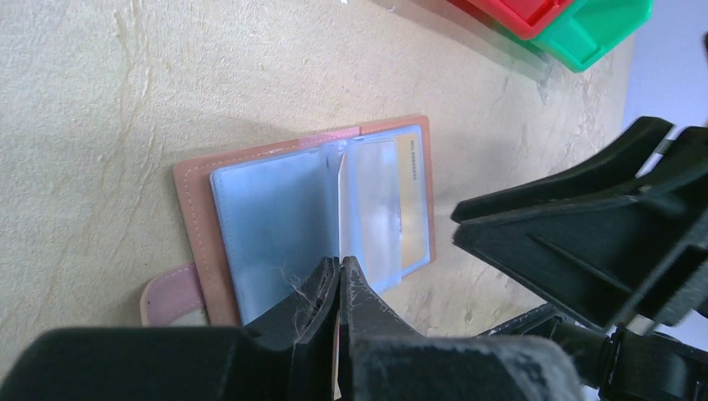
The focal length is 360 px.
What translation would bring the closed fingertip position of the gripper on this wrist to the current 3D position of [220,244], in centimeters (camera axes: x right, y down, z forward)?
(-5.2, -0.8, 0.6)

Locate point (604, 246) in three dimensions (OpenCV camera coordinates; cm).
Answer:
(11.5, 2.0, 16.6)

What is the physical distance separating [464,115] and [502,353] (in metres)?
0.26

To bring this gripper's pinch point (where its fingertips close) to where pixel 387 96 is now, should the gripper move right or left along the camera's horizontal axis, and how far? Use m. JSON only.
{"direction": "right", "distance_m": 0.025}

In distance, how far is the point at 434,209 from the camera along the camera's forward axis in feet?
0.86

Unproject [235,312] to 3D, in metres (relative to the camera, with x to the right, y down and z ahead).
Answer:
(-0.056, 0.049, 0.161)

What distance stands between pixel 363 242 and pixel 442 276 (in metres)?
0.10

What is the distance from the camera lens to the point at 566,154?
17.23 inches

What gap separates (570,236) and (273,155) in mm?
146

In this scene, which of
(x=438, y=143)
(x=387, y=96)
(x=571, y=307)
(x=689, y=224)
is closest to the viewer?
(x=689, y=224)

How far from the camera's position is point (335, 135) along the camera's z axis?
7.51 inches

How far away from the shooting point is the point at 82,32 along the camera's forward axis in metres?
0.12

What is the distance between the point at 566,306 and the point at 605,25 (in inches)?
11.34

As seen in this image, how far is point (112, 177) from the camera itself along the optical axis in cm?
12.6

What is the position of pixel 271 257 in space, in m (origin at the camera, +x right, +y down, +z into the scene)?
(-0.040, 0.025, 0.166)

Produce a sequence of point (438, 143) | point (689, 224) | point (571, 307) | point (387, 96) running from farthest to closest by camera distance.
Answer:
point (438, 143), point (387, 96), point (571, 307), point (689, 224)

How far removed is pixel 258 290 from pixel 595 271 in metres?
0.16

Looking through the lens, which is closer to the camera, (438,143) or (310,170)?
(310,170)

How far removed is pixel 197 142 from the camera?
5.70 inches

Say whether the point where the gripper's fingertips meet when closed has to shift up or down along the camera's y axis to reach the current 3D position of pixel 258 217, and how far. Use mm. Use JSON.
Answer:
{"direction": "up", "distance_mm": 19}

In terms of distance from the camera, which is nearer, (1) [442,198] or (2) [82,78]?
(2) [82,78]

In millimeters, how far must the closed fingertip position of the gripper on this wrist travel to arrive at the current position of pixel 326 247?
42

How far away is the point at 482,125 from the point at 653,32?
535 mm

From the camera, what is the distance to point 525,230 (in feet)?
0.58

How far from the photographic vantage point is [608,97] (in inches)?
20.79

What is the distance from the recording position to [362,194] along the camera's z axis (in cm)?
20.1

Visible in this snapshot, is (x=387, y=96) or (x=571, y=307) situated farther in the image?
(x=387, y=96)
